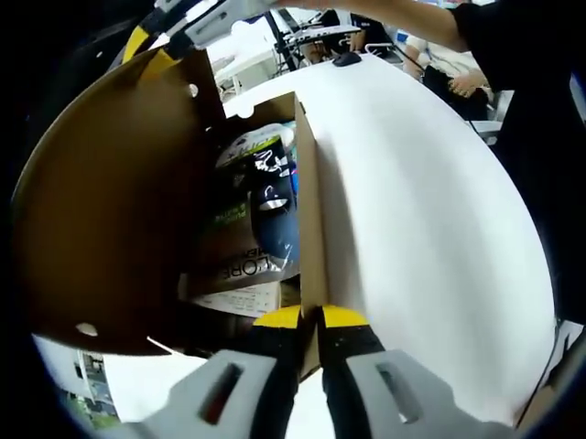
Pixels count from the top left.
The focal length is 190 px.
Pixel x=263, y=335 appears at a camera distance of 7.6 centimetres.
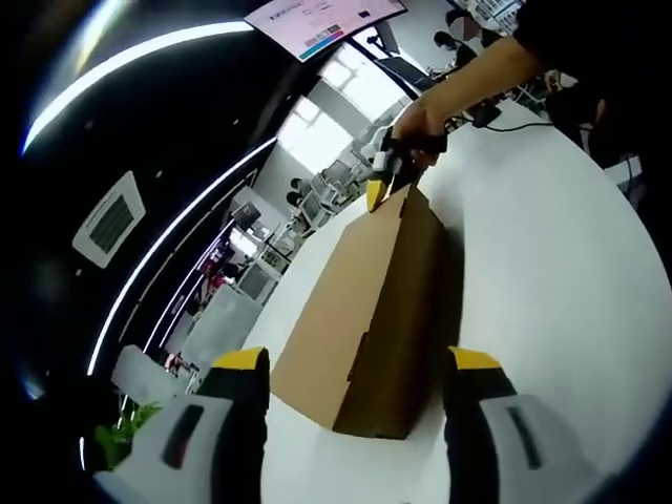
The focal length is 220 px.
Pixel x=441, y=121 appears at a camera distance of 31.1 centimetres.
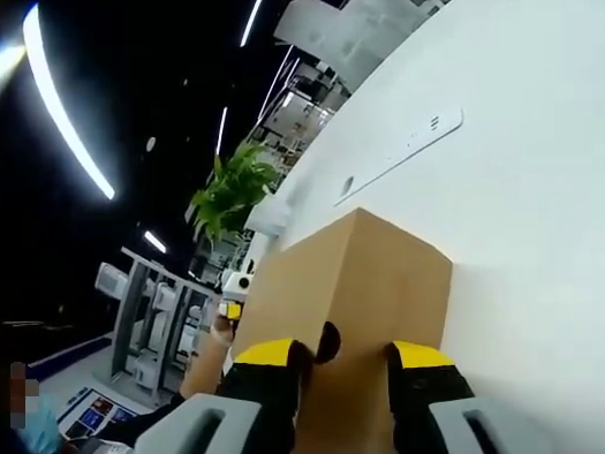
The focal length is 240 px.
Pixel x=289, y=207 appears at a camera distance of 86.9 centimetres.
